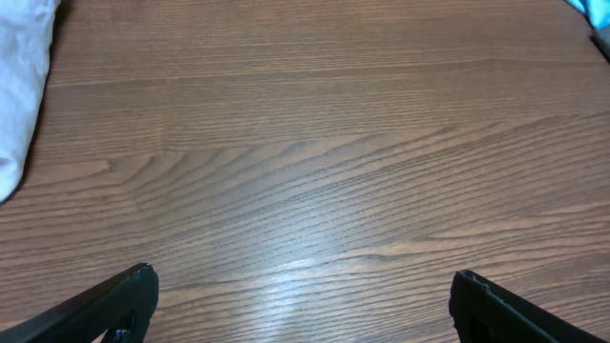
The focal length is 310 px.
Query: the move, not forward, that aims the claw at the cloth at (x=26, y=47), in centimetres?
Result: The move is 24.4cm left and 5.2cm up.
Query: Ignoring left-right and up-down, how far ahead of the fingers along the tool axis is the cloth at (x=26, y=47), in centimetres?
Result: 21.7cm more.
